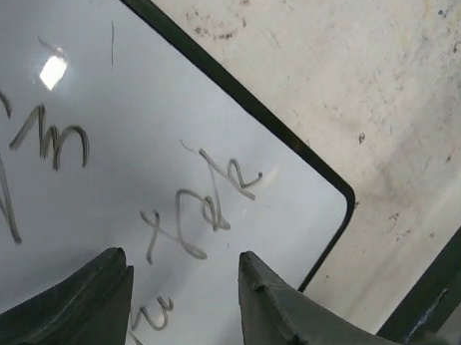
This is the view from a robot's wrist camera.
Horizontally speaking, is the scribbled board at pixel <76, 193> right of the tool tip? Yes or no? no
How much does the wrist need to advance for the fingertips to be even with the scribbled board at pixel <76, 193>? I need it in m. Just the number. 0.011
